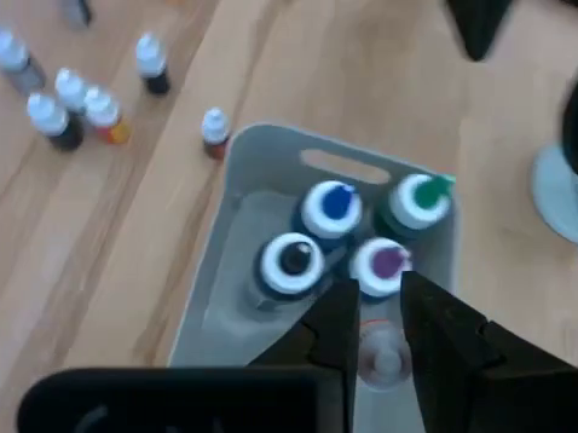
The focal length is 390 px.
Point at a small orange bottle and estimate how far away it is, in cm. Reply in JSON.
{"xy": [104, 114], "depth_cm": 24.2}
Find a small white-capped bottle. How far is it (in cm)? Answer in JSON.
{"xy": [10, 56], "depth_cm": 23.8}
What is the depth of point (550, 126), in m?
0.392
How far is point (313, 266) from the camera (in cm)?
20.3
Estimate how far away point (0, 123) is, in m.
0.257
